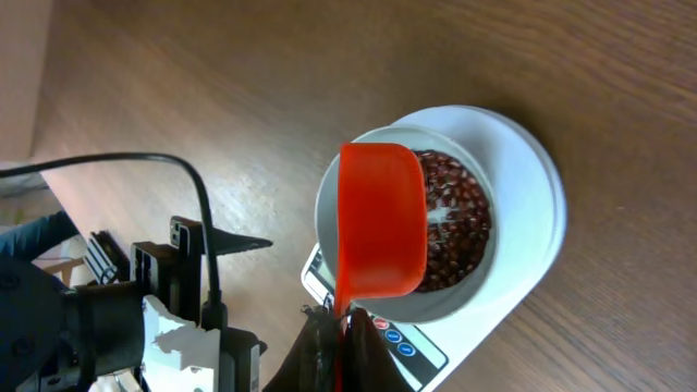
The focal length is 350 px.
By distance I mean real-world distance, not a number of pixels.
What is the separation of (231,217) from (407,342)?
0.820ft

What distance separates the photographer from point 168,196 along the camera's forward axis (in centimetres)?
49.2

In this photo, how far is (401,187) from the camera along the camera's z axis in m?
0.096

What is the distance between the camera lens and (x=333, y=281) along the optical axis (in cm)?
32.3

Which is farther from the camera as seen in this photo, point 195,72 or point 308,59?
point 195,72

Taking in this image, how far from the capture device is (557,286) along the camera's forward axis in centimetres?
24.2

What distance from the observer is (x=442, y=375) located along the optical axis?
270 millimetres

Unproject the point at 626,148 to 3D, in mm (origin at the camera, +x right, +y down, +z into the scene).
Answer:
(176, -29, 219)

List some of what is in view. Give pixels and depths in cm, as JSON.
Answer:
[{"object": "scoop", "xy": [380, 222], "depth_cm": 9.3}, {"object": "beans", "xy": [457, 219], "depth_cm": 22.5}]

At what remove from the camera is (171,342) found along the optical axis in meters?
0.190

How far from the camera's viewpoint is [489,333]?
0.880 feet

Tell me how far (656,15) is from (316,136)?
0.851ft

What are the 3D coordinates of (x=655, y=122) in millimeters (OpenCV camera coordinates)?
(187, -44, 211)

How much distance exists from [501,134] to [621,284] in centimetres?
12.3

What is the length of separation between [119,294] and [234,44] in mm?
299

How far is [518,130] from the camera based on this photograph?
224 mm

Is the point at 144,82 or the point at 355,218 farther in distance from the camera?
the point at 144,82

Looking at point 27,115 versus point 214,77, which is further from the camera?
point 27,115
